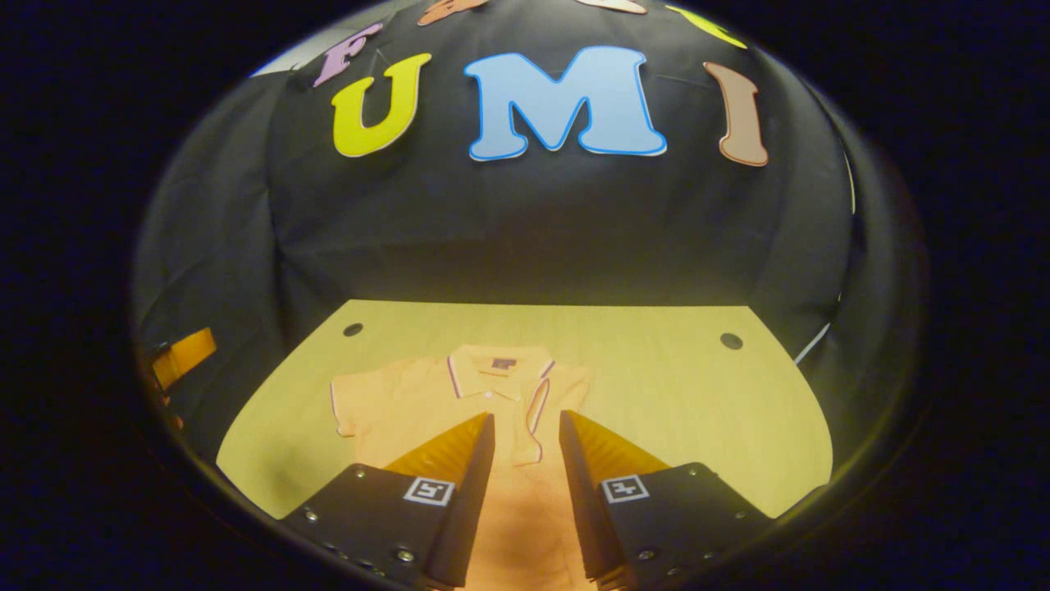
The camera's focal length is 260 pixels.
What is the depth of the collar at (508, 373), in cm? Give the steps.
Physical size ≈ 15.8 cm
Edge pixels: (449, 372), (545, 374)
Size in pixels = √((545 − 449)² + (374 − 372)²) = 96 px
Distance = focal length × physical size / size in pixels = 260 × 15.8 / 96 = 42.8 cm
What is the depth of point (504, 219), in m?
0.49
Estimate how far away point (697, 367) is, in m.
0.39
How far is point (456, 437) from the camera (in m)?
0.11
